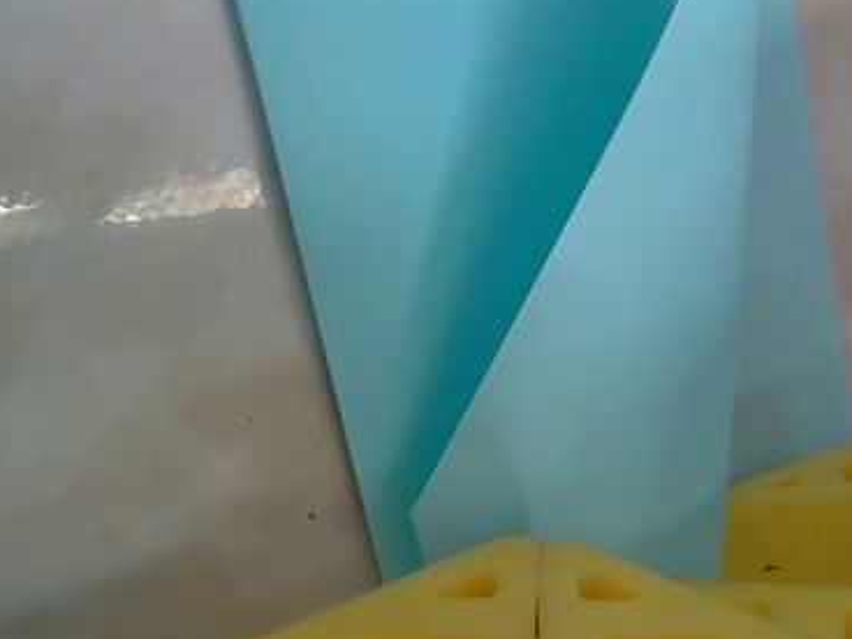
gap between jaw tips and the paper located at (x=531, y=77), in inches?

2.2 inches

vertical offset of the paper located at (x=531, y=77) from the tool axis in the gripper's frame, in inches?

1.7 inches up

